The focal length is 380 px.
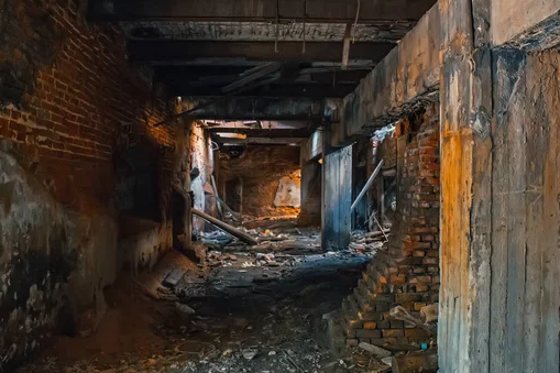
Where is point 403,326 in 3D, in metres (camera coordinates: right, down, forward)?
(1.23, 1.39, 3.93)

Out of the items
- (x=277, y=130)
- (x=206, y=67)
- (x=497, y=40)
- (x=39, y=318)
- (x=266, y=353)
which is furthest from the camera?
(x=277, y=130)

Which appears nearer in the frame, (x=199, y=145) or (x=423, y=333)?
(x=423, y=333)

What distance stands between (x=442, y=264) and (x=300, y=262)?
221 inches

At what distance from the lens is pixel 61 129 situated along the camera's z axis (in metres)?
3.18

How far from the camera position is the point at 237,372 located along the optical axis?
344 cm

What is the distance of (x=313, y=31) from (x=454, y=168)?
251 centimetres

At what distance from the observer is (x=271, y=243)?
10348 mm

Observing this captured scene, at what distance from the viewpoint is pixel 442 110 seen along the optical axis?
249cm

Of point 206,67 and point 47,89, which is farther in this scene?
point 206,67

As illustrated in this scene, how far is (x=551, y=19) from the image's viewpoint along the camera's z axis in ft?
5.70

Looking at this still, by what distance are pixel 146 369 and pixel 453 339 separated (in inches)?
97.7

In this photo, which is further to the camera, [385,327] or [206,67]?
[206,67]

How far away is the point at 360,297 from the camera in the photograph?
4.16 m

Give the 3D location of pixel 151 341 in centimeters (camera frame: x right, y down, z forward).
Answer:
(-132, 158, 390)

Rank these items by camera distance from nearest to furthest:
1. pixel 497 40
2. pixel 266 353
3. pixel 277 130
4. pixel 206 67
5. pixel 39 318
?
pixel 497 40
pixel 39 318
pixel 266 353
pixel 206 67
pixel 277 130

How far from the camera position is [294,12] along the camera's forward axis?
11.7 feet

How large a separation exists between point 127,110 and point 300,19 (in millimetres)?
2509

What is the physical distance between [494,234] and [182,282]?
16.7 ft

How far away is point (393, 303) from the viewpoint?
12.8 feet

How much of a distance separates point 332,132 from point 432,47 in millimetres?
5037

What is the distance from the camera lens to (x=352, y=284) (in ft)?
19.3

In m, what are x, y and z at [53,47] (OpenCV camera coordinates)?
(-1.85, -1.13, 3.01)
